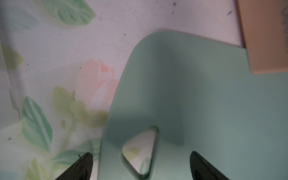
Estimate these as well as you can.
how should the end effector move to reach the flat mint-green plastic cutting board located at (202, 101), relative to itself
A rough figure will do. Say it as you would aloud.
right by seven centimetres / up by three centimetres / forward by three centimetres

